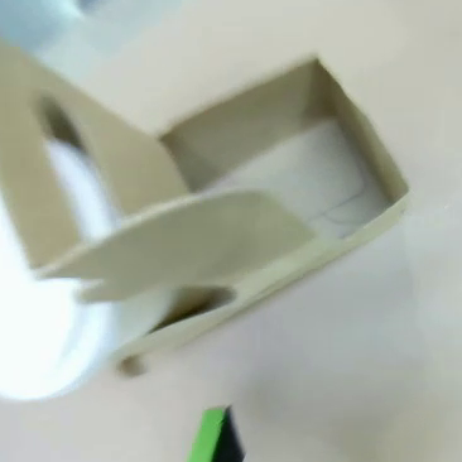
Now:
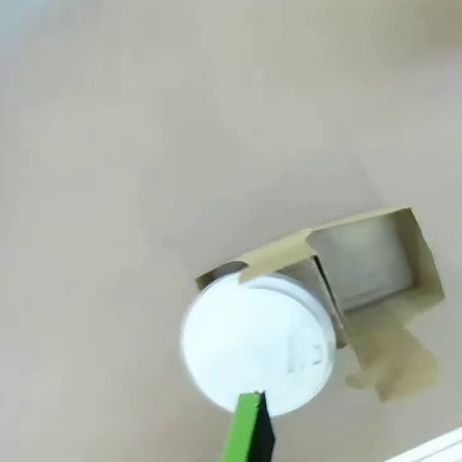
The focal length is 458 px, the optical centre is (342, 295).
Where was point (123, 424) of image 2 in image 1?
out of view
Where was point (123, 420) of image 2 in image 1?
out of view
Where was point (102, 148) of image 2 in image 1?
[389, 125]
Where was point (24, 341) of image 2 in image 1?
[284, 437]
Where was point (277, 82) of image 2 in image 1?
out of view
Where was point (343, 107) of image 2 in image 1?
out of view
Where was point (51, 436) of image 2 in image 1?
out of view
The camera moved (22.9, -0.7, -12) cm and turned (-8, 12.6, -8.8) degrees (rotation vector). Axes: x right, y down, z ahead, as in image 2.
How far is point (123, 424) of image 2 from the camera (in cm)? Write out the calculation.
In image 1: out of view, so can't triangulate
Estimated depth ~ 43.5 cm
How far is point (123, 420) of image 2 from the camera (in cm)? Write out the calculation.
In image 1: out of view, so can't triangulate
Estimated depth ~ 43.5 cm
